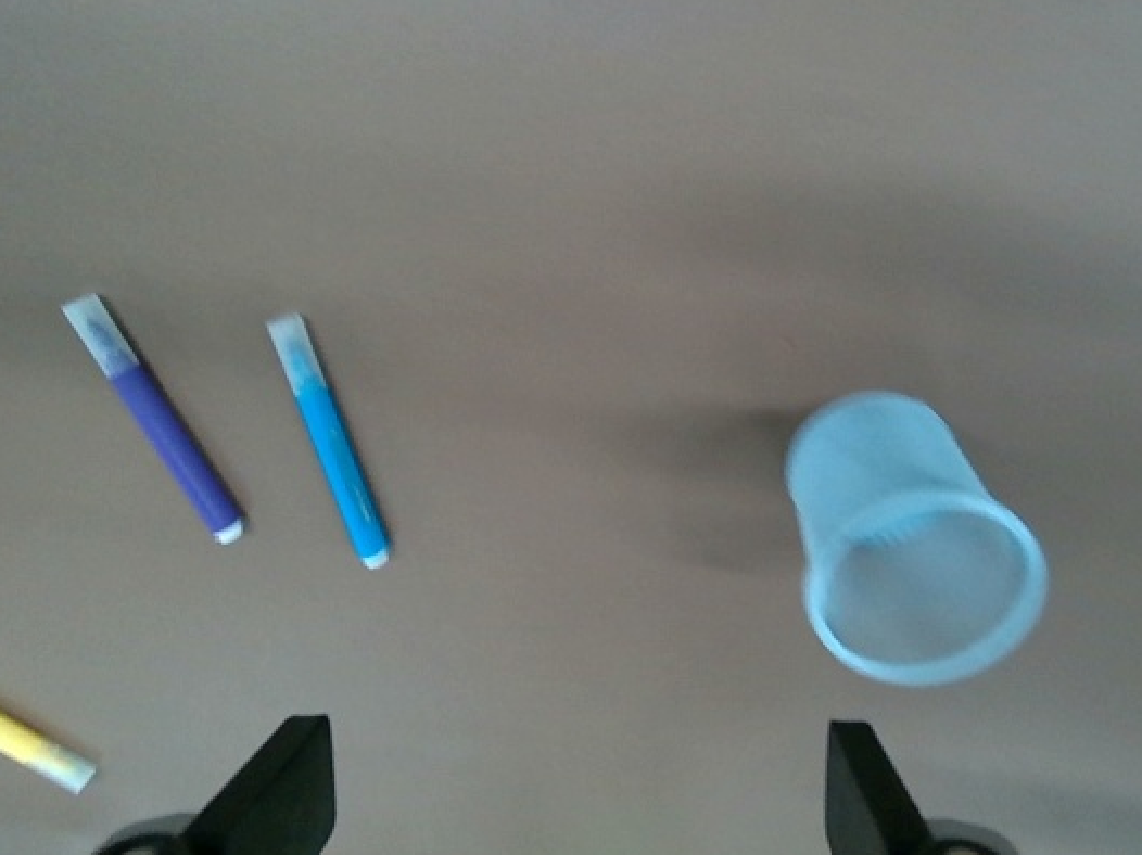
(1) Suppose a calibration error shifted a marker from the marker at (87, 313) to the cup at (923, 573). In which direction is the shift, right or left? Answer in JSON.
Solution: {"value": "right"}
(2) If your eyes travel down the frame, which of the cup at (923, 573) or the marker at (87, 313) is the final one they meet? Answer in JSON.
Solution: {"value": "the cup"}
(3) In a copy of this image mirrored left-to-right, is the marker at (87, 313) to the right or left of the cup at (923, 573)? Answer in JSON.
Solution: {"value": "right"}
